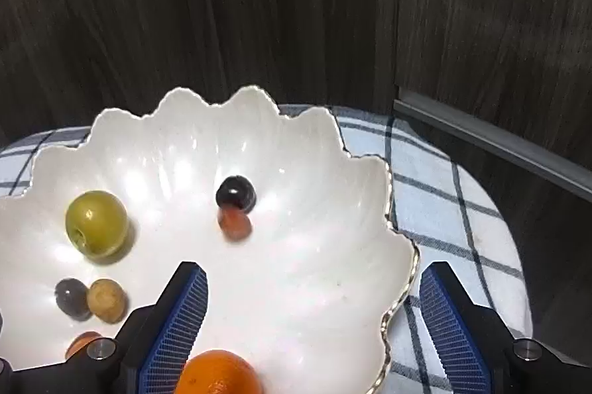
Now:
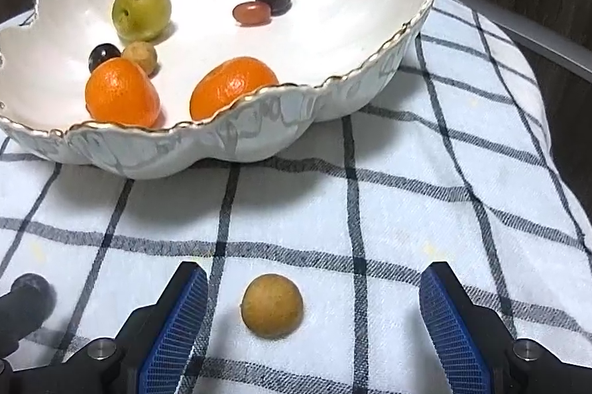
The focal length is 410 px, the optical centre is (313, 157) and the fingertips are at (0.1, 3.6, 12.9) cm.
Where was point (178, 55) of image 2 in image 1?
[146, 268]
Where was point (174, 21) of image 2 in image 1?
[133, 222]
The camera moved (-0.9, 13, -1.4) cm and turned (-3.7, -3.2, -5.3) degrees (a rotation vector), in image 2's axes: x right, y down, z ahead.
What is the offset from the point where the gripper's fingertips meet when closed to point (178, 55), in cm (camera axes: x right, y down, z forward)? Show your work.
Same point in image 1: (146, 268)
Lens distortion: too large to triangulate
Estimated depth ≈ 27.6 cm
Right of the camera ≈ -9.7 cm
Down from the camera ≈ -7.3 cm
From the fingertips = (right, down, depth) - fingertips = (-9.7, -7.3, 27.6) - (0.1, 3.6, 12.9) = (-9.8, -10.9, 14.7) cm
Would the fingertips close on that exact spot? no
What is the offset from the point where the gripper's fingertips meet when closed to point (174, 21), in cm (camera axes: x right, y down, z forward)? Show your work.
Same point in image 1: (133, 222)
Lens distortion: too large to triangulate
Estimated depth ≈ 31.4 cm
Right of the camera ≈ -11.6 cm
Down from the camera ≈ -11.3 cm
From the fingertips = (right, down, depth) - fingertips = (-11.6, -11.3, 31.4) - (0.1, 3.6, 12.9) = (-11.7, -14.9, 18.5) cm
Would the fingertips close on that exact spot? no
